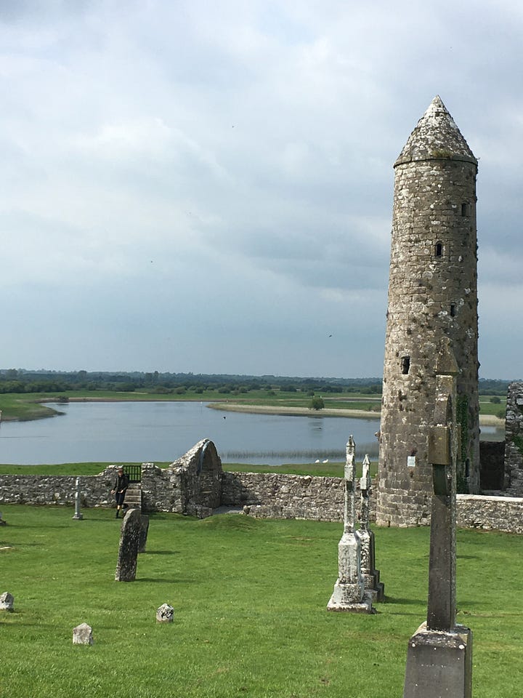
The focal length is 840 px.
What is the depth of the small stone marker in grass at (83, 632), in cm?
1121.9
